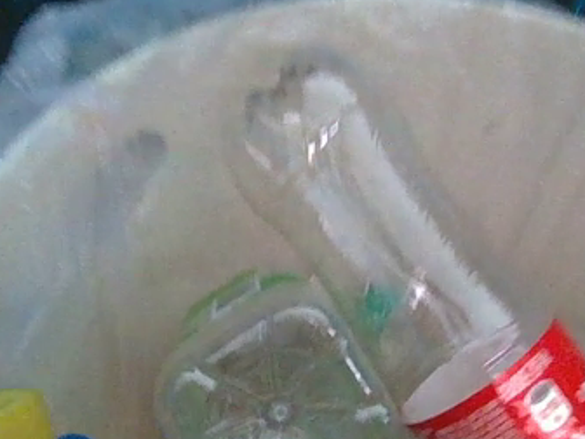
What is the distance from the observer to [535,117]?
25.9 centimetres

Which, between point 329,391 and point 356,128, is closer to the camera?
point 329,391

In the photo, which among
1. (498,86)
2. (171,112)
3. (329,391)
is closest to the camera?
(329,391)

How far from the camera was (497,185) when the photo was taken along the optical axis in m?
0.293

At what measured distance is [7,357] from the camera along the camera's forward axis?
0.185 m

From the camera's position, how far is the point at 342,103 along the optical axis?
0.691 feet

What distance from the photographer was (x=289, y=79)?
21.5cm

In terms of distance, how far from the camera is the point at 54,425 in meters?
0.208

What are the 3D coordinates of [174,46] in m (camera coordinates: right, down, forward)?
(-0.036, -0.054, 0.214)

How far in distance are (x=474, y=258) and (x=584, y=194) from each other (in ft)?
0.281

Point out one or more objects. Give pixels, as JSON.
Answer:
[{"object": "clear red-labelled bottle", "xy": [497, 391]}]

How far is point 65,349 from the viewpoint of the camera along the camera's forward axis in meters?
0.215

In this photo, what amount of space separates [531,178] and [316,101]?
0.121 meters

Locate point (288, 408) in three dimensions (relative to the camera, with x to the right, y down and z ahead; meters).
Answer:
(-0.001, 0.049, 0.181)

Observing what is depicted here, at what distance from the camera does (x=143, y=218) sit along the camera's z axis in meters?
0.242

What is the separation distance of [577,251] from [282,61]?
15.3 centimetres

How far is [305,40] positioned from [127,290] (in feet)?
0.354

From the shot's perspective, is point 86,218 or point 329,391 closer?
point 329,391
